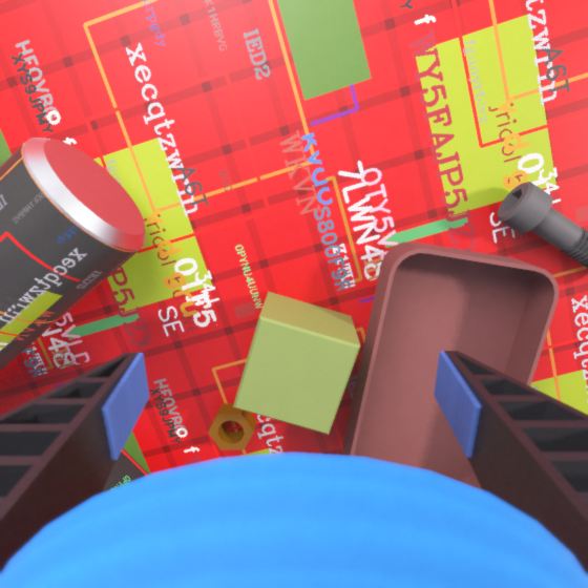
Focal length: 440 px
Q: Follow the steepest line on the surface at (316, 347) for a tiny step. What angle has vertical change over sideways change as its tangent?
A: 0 degrees
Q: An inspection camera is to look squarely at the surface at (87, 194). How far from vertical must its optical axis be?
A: 90 degrees
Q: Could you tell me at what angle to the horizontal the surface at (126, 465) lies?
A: 90 degrees
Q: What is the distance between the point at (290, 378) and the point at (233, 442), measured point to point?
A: 0.06m
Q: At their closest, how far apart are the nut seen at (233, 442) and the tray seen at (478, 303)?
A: 0.04m
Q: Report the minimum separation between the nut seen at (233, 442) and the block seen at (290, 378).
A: 0.02m
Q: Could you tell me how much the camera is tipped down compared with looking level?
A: 76 degrees
